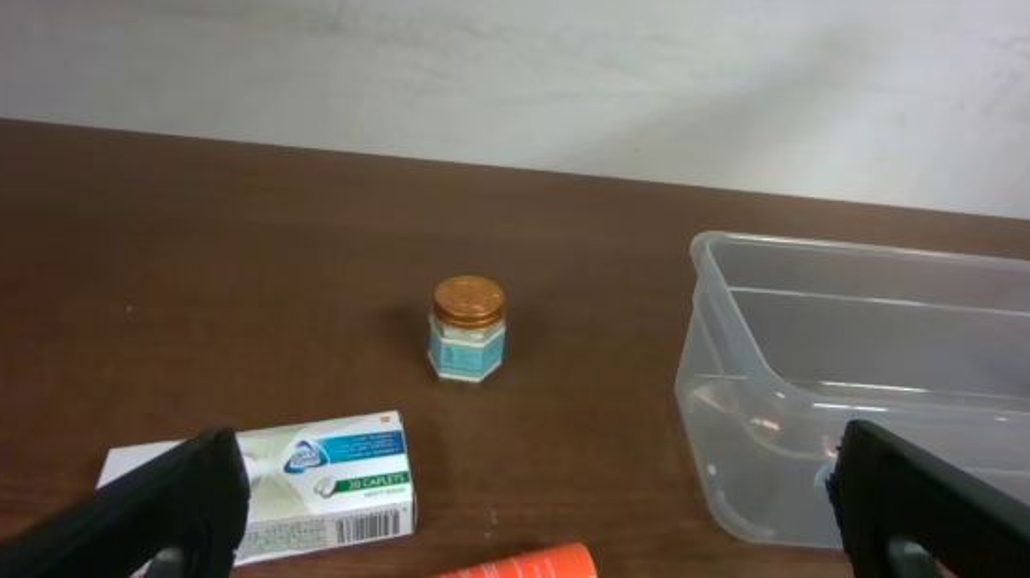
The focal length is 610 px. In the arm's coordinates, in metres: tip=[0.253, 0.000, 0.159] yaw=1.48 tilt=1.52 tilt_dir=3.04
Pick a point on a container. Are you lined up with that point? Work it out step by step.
Container: pixel (976, 351)
Going straight down, the gripper lands: below the image
Offset right in the image: about 0.285 m
Offset up in the image: about 0.227 m
Image right, in the arm's axes = (cos(yaw), sin(yaw)) = (cos(1.48), sin(1.48)) = (0.091, 0.996)
Image up, in the arm's axes = (-sin(yaw), cos(yaw)) = (-0.996, 0.091)
Move = offset right * image right + offset up * image up = 0.285 * (0.091, 0.996) + 0.227 * (-0.996, 0.091) = (-0.200, 0.305) m
New position = tip + move = (0.253, 0.000) + (-0.200, 0.305) = (0.053, 0.305) m
Distance to move = sqrt((-0.200)^2 + 0.305^2) = 0.365 m
Lined up (within 0.02 m)? 0.365 >= 0.02, so no
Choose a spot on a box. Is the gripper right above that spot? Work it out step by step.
Box: pixel (329, 466)
Going straight down, the gripper lands: below the image
Offset right in the image: about -0.075 m
Offset up in the image: about 0.113 m
Image right, in the arm's axes = (cos(yaw), sin(yaw)) = (cos(1.48), sin(1.48)) = (0.091, 0.996)
Image up, in the arm's axes = (-sin(yaw), cos(yaw)) = (-0.996, 0.091)
Move = offset right * image right + offset up * image up = -0.075 * (0.091, 0.996) + 0.113 * (-0.996, 0.091) = (-0.119, -0.064) m
New position = tip + move = (0.253, 0.000) + (-0.119, -0.064) = (0.134, -0.064) m
Distance to move = sqrt((-0.119)^2 + (-0.064)^2) = 0.135 m
Lined up (within 0.02 m)? 0.135 >= 0.02, so no
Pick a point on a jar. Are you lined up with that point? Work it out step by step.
Jar: pixel (466, 318)
Going straight down, the gripper lands: below the image
Offset right in the image: about -0.027 m
Offset up in the image: about 0.201 m
Image right, in the arm's axes = (cos(yaw), sin(yaw)) = (cos(1.48), sin(1.48)) = (0.091, 0.996)
Image up, in the arm's axes = (-sin(yaw), cos(yaw)) = (-0.996, 0.091)
Move = offset right * image right + offset up * image up = -0.027 * (0.091, 0.996) + 0.201 * (-0.996, 0.091) = (-0.203, -0.009) m
New position = tip + move = (0.253, 0.000) + (-0.203, -0.009) = (0.050, -0.009) m
Distance to move = sqrt((-0.203)^2 + (-0.009)^2) = 0.203 m
Lined up (within 0.02 m)? 0.203 >= 0.02, so no
